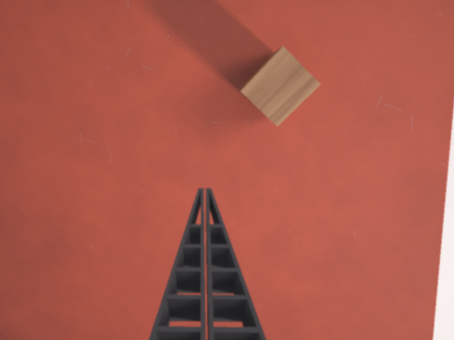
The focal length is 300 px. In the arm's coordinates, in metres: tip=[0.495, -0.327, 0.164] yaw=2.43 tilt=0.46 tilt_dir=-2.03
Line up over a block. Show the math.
Block: pixel (279, 86)
Going straight down, the gripper lands at: (220, 138)
Error right in the picture ≈ 0.047 m
Error up in the picture ≈ 0.053 m
Picture right, in the arm's axes = (cos(yaw), sin(yaw)) = (cos(2.43), sin(2.43)) = (-0.757, 0.653)
Picture up, in the arm's axes = (-sin(yaw), cos(yaw)) = (-0.653, -0.757)
Move = error right × picture right + error up × picture up = 0.047 × (-0.757, 0.653) + 0.053 × (-0.653, -0.757) = (-0.070, -0.009) m
Goal = tip + move = (0.495, -0.327) + (-0.070, -0.009) = (0.425, -0.336) m
Length of the move = √((-0.070)² + (-0.009)²) = 0.071 m
Lined up already (within 0.02 m)? 0.071 ≥ 0.02, so no
